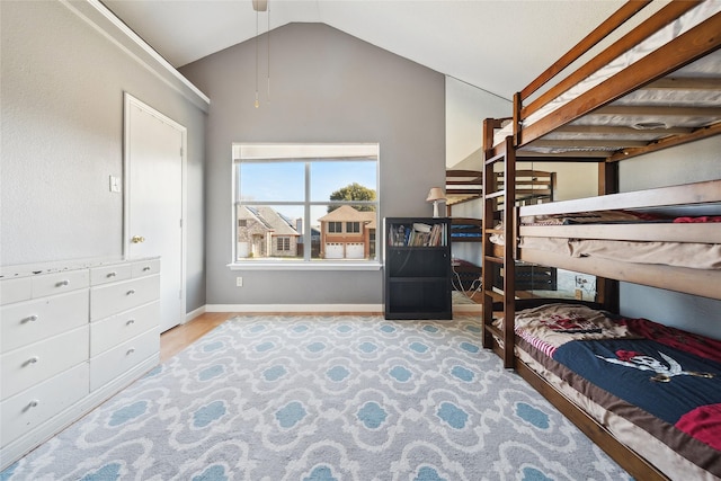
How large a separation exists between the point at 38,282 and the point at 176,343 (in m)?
1.35

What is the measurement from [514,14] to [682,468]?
2775 millimetres

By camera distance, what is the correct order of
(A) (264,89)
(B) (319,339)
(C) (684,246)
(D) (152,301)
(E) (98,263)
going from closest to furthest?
(C) (684,246)
(E) (98,263)
(D) (152,301)
(B) (319,339)
(A) (264,89)

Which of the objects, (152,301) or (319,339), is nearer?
(152,301)

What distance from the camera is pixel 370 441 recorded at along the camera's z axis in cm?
126

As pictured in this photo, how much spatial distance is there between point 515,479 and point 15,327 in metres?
2.15

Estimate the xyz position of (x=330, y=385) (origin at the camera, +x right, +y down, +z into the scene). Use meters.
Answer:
(-0.19, 0.91, 1.72)

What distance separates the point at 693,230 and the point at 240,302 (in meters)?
3.59

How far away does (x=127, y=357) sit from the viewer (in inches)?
68.2

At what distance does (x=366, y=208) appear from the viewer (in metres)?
3.39

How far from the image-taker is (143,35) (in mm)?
2549

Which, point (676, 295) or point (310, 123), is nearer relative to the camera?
point (676, 295)

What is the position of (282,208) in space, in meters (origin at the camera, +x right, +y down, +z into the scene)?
(-0.97, -0.39, 3.39)

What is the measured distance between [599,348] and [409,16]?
303 cm

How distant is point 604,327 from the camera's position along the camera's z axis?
1890 mm

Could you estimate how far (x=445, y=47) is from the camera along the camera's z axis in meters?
2.78

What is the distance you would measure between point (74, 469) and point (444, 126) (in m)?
3.79

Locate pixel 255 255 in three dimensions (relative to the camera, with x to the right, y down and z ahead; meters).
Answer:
(-1.32, 0.18, 3.45)

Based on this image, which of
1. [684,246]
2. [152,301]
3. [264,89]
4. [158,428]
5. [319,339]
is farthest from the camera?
[264,89]

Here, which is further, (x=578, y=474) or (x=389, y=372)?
(x=389, y=372)

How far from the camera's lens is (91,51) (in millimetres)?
1907

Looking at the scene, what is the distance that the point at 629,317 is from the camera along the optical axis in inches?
89.0

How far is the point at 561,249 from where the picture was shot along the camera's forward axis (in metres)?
1.47
